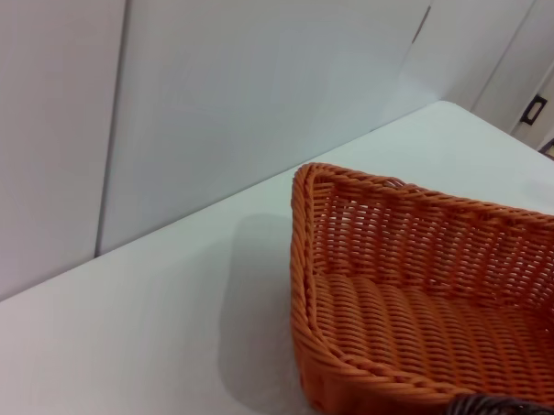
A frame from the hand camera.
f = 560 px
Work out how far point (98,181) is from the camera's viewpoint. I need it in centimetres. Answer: about 39.1 cm
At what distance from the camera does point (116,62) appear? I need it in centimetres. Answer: about 33.4 cm
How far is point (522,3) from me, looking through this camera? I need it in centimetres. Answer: about 91.9 cm
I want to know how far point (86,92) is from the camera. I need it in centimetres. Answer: about 33.2 cm
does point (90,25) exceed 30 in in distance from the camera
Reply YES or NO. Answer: NO
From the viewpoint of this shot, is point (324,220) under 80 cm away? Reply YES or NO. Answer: YES
